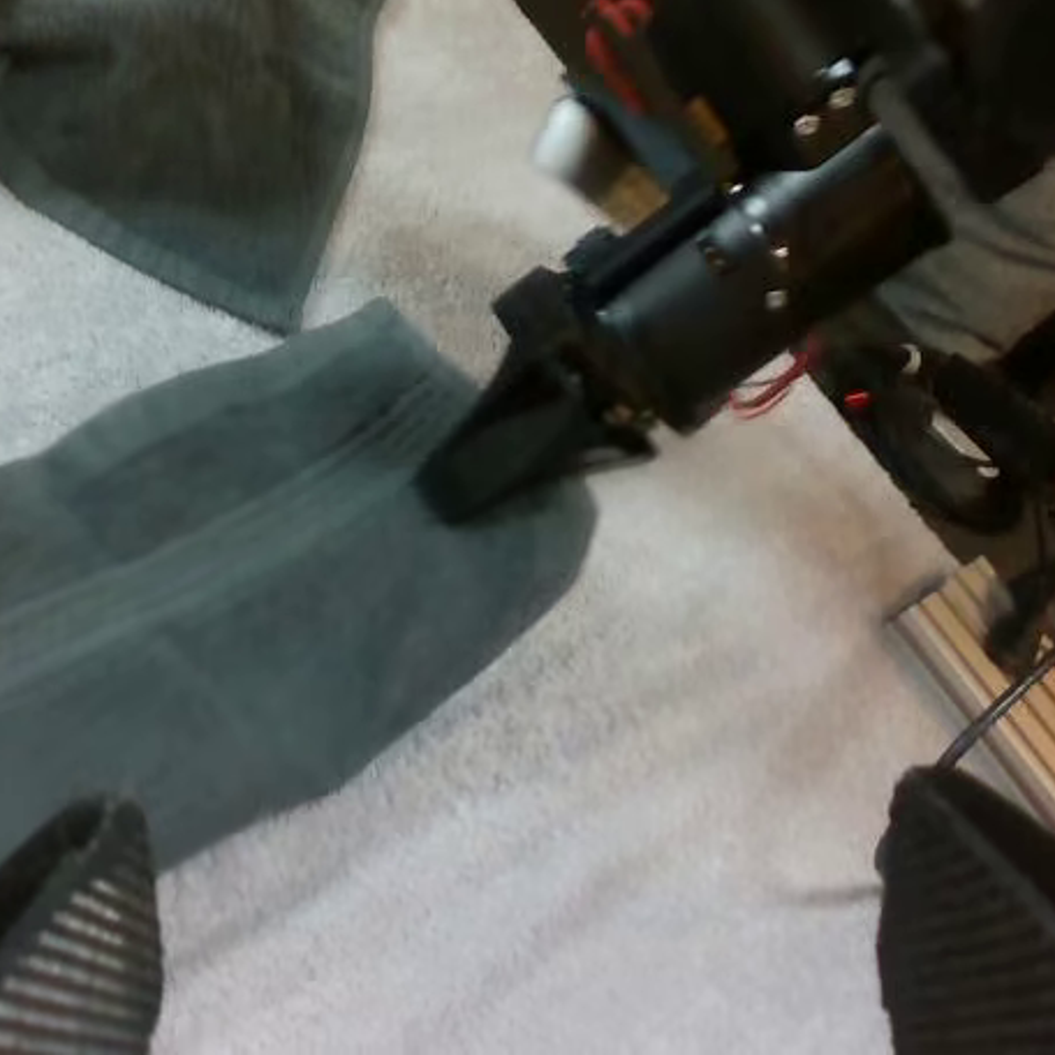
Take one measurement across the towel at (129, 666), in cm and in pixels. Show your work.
Real span ≈ 13.5 cm
Edge pixels: (39, 456), (207, 845)
Apparent span = √((207 − 39)² + (845 − 456)²) = 424 px
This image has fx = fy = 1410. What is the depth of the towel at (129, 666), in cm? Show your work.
Distance from the camera = focal length × real span / apparent span = 1410 × 13.5 / 424 = 44.9 cm
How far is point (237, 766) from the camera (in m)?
0.420
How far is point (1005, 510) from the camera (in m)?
1.177
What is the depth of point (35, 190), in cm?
51.0
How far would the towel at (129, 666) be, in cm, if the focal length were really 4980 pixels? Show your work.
Distance from the camera = focal length × real span / apparent span = 4980 × 13.5 / 424 = 158.6 cm
